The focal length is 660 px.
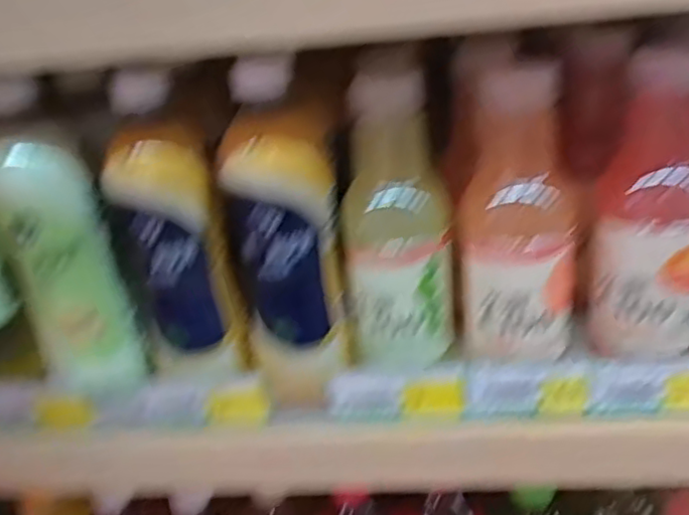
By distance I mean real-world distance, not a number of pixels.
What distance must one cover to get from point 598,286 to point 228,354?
0.239 metres

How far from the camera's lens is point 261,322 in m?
0.416

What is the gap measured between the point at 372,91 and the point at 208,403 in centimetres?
21.4

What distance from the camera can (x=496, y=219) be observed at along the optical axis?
0.388 m

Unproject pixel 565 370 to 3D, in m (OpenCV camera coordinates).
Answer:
(0.126, 0.064, 0.378)

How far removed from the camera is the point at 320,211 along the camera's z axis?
38.1cm

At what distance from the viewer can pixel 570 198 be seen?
0.385 m

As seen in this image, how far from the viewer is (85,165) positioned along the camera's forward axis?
15.17 inches

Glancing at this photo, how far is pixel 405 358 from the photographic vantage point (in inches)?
16.18

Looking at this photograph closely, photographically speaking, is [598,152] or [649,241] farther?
[598,152]

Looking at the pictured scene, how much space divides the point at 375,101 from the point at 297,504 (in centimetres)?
31.0

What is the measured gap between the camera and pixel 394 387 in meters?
0.407

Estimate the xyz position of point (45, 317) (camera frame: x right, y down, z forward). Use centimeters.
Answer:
(-18.6, 3.7, 41.3)

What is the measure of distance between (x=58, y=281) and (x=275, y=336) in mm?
132

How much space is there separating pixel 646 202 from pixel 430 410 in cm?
17.6

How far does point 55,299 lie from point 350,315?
0.179 metres

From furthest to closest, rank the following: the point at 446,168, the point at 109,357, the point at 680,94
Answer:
1. the point at 446,168
2. the point at 109,357
3. the point at 680,94

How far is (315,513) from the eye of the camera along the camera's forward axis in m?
0.508

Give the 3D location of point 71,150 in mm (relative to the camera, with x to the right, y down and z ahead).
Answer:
(-157, -62, 381)

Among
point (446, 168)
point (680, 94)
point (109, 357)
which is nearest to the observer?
point (680, 94)

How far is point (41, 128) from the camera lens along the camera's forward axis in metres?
0.374

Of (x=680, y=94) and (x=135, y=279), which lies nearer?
(x=680, y=94)

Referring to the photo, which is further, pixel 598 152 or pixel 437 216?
pixel 598 152
